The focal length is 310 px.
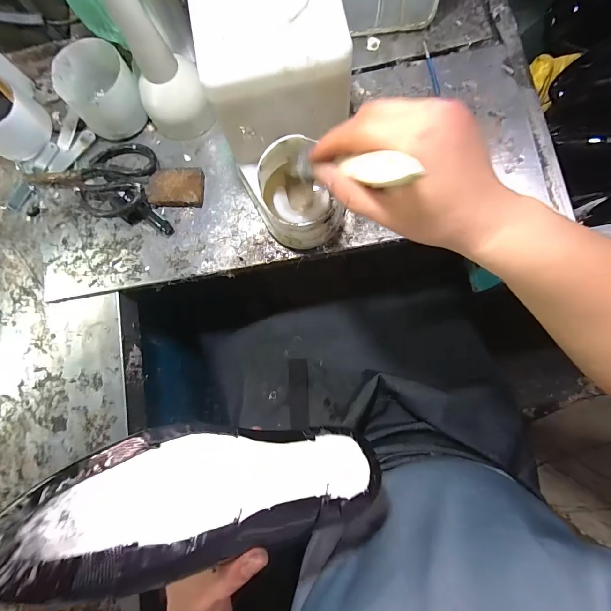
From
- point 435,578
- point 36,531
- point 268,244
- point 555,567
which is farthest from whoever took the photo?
point 268,244

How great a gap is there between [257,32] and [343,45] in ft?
0.234

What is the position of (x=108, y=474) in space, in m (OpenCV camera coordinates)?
(-0.126, 0.108, 0.198)

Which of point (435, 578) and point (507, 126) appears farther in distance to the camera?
point (507, 126)

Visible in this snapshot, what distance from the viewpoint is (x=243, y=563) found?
20.9 centimetres

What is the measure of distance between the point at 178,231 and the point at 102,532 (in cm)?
32.6

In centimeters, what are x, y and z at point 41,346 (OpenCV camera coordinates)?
(-34.6, 5.4, 40.7)

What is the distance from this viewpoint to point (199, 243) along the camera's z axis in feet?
1.325

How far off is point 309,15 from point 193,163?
234 millimetres

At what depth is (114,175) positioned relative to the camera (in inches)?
16.49

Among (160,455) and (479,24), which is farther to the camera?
(479,24)

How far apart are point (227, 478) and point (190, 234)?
0.990ft

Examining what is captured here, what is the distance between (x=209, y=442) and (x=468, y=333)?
419 millimetres

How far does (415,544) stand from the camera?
0.273 metres

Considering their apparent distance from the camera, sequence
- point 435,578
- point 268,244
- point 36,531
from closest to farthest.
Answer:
point 36,531 → point 435,578 → point 268,244

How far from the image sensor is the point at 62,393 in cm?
39.8

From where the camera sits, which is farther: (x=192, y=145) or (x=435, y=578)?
(x=192, y=145)

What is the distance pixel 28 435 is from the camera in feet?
1.293

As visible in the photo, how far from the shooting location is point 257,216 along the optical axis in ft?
1.319

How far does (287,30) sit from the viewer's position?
0.252 metres

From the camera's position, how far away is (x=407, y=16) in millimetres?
408

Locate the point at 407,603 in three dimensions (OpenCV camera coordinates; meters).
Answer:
(0.076, 0.221, 0.230)

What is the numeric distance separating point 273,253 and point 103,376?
26.7 centimetres
